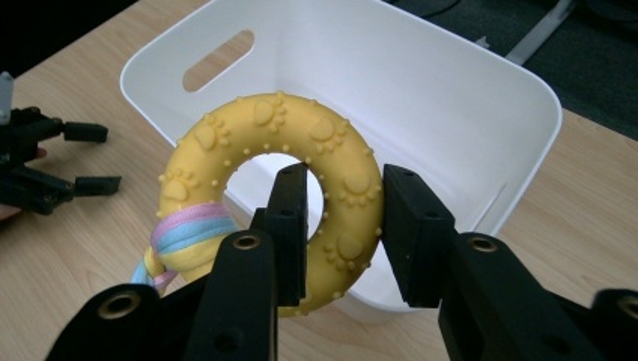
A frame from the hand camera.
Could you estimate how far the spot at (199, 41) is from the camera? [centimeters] 26.9 cm
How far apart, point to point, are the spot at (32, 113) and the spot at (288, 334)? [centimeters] 34.0 cm
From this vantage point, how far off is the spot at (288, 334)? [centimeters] 27.8 cm
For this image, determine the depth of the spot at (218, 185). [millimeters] 98 mm
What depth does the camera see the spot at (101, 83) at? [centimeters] 43.4 cm
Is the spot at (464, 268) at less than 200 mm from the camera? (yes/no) yes
